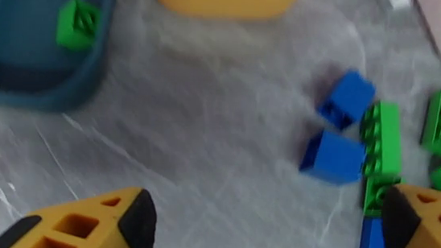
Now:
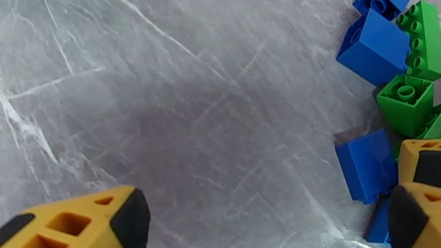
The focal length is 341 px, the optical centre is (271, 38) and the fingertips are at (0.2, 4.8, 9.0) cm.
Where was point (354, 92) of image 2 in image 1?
[315, 195]
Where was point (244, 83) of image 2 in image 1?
[218, 204]
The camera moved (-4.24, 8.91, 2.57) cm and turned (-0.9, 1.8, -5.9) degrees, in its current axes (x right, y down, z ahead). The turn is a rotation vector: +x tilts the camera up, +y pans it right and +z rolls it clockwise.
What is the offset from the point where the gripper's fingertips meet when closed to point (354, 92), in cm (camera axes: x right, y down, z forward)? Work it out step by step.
In image 1: (315, 195)
Lens distortion: too large to triangulate
Depth ≈ 23.0 cm
Right of the camera ≈ 5.8 cm
Down from the camera ≈ 3.8 cm
Offset = (right, down, depth) − fingertips = (5.8, 3.8, 23.0) − (0.2, 4.8, 9.0) = (5.6, -1.0, 14.0) cm
Is that point where the fingertips would close? no
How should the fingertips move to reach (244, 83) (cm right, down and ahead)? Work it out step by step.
In image 1: (218, 204)
Lens distortion: too large to triangulate
Depth ≈ 20.6 cm
Right of the camera = (x − centre x) × depth / focal length = (244 − 271) × 20.6 / 341 = -1.6 cm
Down from the camera = (y − centre y) × depth / focal length = (83 − 38) × 20.6 / 341 = 2.7 cm
Offset = (right, down, depth) − fingertips = (-1.6, 2.7, 20.6) − (0.2, 4.8, 9.0) = (-1.8, -2.1, 11.6) cm
Is that point where the fingertips would close? no
